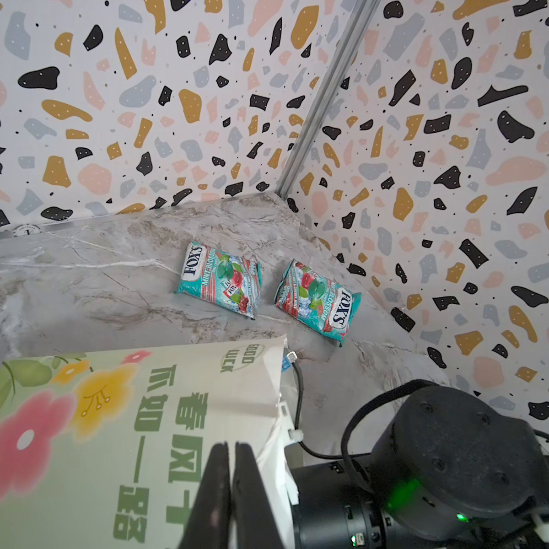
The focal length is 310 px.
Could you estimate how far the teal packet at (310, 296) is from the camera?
Looks like 56.3 cm.

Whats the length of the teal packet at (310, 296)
About 14.3 cm, I think.

